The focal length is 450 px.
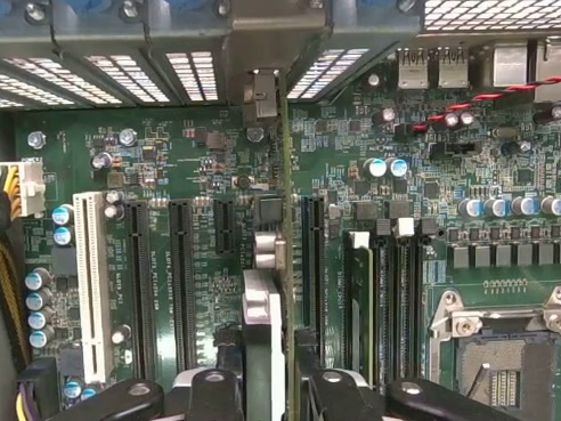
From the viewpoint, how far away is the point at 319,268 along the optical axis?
21.3 cm

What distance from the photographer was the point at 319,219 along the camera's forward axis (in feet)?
0.69

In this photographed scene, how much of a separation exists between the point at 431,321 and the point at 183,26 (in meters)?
0.18

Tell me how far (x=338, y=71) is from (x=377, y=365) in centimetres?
14.7

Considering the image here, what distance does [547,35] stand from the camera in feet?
0.61

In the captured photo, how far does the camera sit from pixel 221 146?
20.6cm

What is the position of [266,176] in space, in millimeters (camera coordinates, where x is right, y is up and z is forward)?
(-7, 16, 210)

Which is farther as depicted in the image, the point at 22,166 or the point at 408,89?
the point at 408,89

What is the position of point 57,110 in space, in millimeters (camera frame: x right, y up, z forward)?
(-102, 46, 196)

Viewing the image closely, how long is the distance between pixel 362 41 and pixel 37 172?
0.15 metres

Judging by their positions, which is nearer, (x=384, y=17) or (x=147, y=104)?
(x=384, y=17)

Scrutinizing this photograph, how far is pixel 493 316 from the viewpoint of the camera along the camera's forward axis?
0.22 meters

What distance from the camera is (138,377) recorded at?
0.690 feet

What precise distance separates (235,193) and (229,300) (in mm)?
51

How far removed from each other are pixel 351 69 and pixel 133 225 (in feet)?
0.40

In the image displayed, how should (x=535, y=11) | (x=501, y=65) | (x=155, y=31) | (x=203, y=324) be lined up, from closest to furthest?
(x=155, y=31)
(x=535, y=11)
(x=501, y=65)
(x=203, y=324)

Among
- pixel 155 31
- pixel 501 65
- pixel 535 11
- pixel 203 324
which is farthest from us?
pixel 203 324

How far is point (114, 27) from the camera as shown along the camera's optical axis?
0.310 ft

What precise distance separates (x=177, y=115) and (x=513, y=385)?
0.692ft

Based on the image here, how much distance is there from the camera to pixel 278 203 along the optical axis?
0.15m

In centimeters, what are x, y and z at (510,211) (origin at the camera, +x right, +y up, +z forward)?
(11.0, 0.0, 22.4)

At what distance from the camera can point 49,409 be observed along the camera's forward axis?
194mm

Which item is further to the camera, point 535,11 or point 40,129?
point 40,129
